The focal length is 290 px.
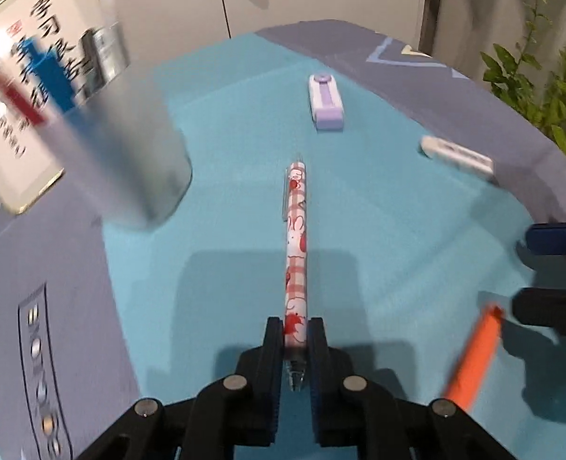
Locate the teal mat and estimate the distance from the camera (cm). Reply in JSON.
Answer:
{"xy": [391, 229], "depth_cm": 15.1}

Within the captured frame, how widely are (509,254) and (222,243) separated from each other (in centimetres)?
16.9

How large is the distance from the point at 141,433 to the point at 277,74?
0.305 metres

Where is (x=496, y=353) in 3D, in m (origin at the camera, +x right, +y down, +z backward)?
(0.104, 0.058, -0.103)

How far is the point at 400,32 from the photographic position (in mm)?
615

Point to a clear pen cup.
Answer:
[123,154]

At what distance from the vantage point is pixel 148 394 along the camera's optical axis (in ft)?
0.368

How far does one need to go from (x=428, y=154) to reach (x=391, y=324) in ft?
0.413

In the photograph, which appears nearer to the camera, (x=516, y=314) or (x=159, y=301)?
(x=516, y=314)

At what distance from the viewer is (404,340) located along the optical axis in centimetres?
11.6

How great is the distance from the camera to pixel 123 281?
15.2 centimetres

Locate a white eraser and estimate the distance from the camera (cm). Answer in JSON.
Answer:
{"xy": [457, 156], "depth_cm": 16.9}

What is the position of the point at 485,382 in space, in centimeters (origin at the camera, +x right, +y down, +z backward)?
(9.4, 6.9, -9.6)

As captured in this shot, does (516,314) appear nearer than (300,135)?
Yes

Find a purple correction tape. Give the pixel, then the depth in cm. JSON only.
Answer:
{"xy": [326, 102], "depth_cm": 20.6}

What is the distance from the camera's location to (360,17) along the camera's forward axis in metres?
0.554

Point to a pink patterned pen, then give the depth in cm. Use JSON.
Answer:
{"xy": [296, 239], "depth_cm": 14.6}

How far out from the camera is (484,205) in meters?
0.154

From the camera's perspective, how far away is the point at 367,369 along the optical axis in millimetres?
111

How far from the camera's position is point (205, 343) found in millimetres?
126

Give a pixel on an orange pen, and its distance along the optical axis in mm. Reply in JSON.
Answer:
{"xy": [474, 357], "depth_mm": 99}

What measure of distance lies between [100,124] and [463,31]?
91.2 centimetres

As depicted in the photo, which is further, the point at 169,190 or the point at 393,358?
the point at 169,190
